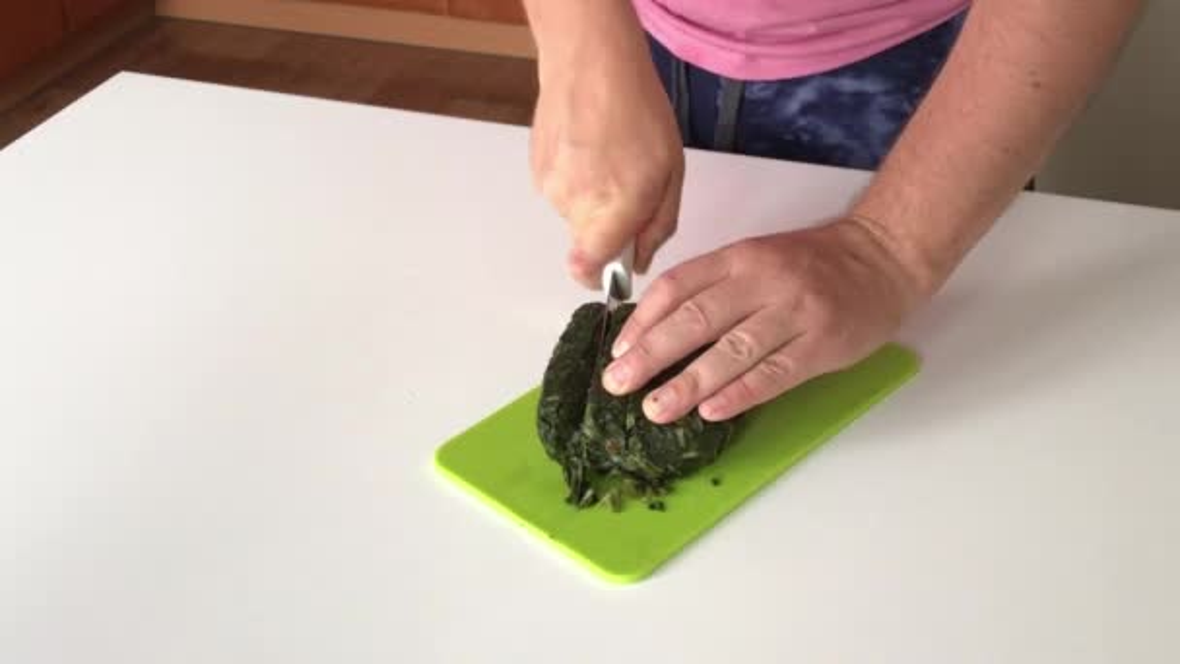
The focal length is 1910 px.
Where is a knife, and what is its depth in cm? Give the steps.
Pixel: (614, 292)
Endpoints: (596, 364), (629, 241)
Size in pixels = sqrt((629 - 596)**2 + (364 - 241)**2) = 127 px
Actual size ~ 7.6 cm
Distance from the camera = focal length * actual size / size in pixels = 1910 * 7.6 / 127 = 114.3 cm
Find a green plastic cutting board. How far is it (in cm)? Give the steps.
Pixel: (691, 501)
Endpoints: (497, 509), (917, 369)
Size in pixels = sqrt((917 - 497)**2 + (509 - 369)**2) = 443 px
Actual size ~ 24.8 cm
Distance from the camera = focal length * actual size / size in pixels = 1910 * 24.8 / 443 = 106.9 cm
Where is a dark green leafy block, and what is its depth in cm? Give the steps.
Pixel: (616, 424)
Endpoints: (554, 348), (668, 488)
Size in pixels = sqrt((668 - 554)**2 + (488 - 348)**2) = 181 px
Actual size ~ 10.1 cm
Distance from the camera = focal length * actual size / size in pixels = 1910 * 10.1 / 181 = 106.6 cm
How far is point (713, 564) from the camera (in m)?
1.015
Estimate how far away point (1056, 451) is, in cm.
107.3
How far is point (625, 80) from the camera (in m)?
1.202
